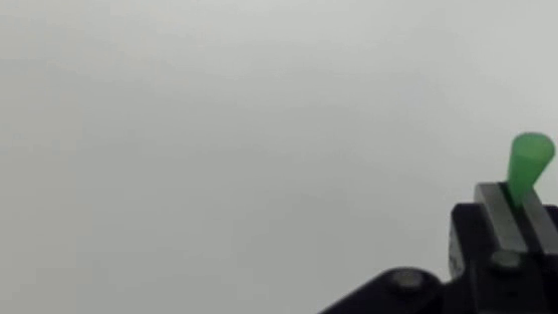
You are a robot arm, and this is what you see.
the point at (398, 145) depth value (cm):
50.8
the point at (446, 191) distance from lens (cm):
50.2
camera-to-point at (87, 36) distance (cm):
50.7
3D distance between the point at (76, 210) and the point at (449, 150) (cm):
26.6
